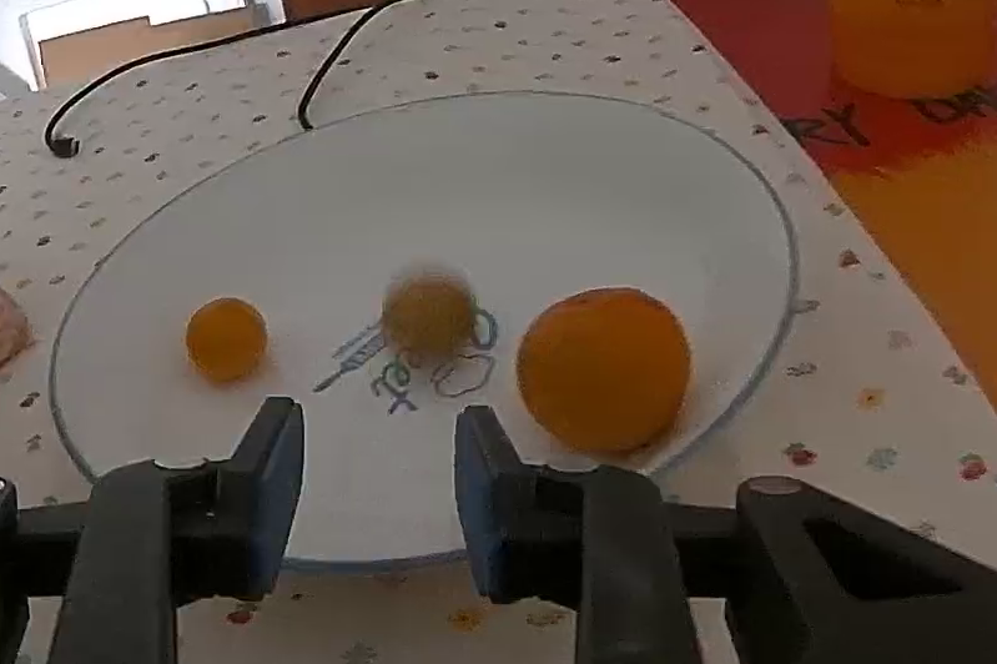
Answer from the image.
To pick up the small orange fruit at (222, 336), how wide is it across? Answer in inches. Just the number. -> 1.0
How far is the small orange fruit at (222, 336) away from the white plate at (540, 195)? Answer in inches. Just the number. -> 4.6
